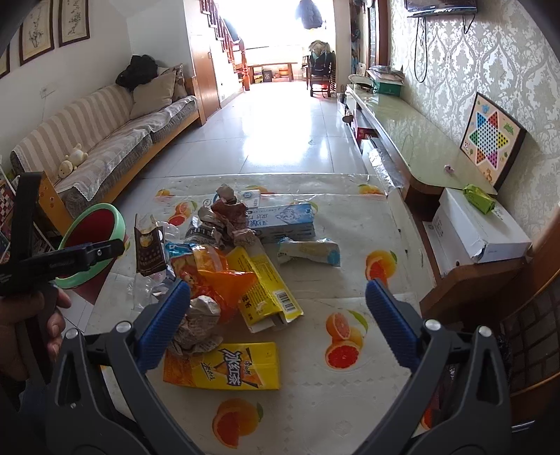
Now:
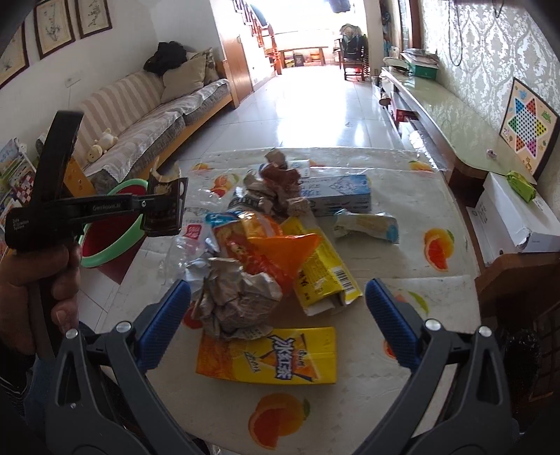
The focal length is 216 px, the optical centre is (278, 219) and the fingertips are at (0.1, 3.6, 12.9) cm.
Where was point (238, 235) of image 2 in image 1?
[191, 266]
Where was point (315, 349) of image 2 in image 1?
[258, 361]
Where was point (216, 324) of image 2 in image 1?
[176, 344]
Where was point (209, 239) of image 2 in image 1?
[169, 267]
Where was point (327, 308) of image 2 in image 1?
[268, 326]
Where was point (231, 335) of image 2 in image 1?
[191, 351]
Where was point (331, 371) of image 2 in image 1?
[274, 379]
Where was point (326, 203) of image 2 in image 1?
[271, 231]
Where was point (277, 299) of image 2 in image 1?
[217, 315]
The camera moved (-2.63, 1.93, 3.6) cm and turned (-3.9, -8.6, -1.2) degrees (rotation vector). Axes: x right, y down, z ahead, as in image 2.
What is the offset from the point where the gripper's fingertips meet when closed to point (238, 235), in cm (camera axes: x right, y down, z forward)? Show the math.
In image 1: (191, 266)
Lens distortion: too large to triangulate
Depth by eye ~ 21.5 cm
Right of the camera = (x - centre x) * depth / focal length = (238 - 278) * 21.5 / 216 = -4.0 cm
Down from the camera = (y - centre y) * depth / focal length = (235 - 219) * 21.5 / 216 = 1.6 cm
Offset = (right, down, depth) - fingertips = (-4.0, 1.6, 21.5) - (0.1, 3.6, 12.9) = (-4.1, -2.0, 8.6) cm
Between the fingers? no
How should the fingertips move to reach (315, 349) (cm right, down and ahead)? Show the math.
In image 1: (258, 361)
Lens distortion: too large to triangulate
Depth by eye ~ 16.0 cm
Right of the camera ~ 3.2 cm
Down from the camera ~ 11.3 cm
Offset = (right, down, depth) - fingertips = (3.2, 11.3, 16.0) - (0.1, 3.6, 12.9) = (3.1, 7.7, 3.1) cm
Between the fingers? no
